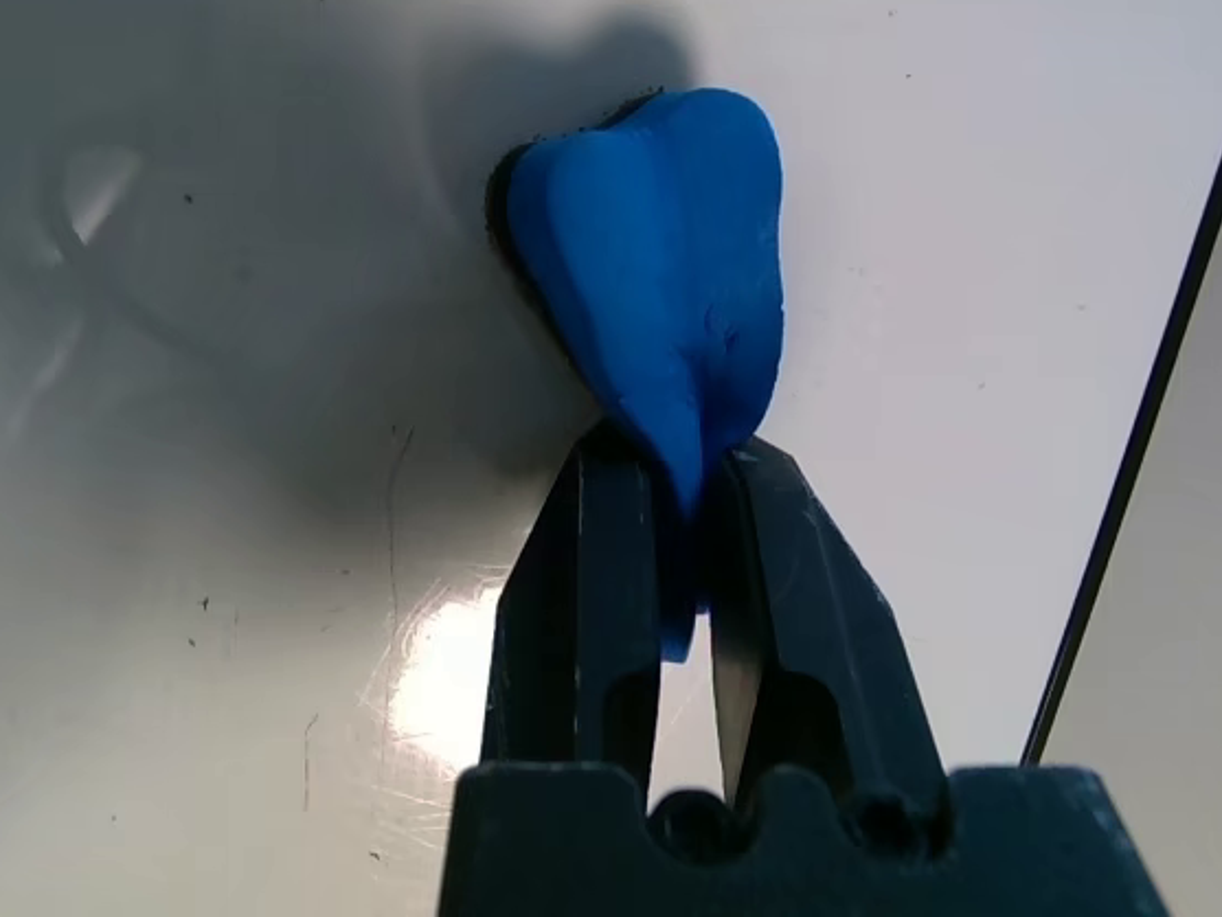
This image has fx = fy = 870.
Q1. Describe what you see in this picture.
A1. A dark gripper is pinching a blue object with a dark underside over a shiny, scratched white surface, with a dark line running along the right side.

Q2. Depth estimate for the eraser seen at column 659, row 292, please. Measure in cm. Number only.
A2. 10.5

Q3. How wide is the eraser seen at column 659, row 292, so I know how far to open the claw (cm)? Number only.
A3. 3.1

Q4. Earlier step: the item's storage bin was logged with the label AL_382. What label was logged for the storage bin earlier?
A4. The storage bin was logged with the label AL_382.

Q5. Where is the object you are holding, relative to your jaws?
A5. Between the two jaws

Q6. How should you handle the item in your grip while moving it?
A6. Keep a firm, steady grip on its narrow part so it doesn't twist or slip out.

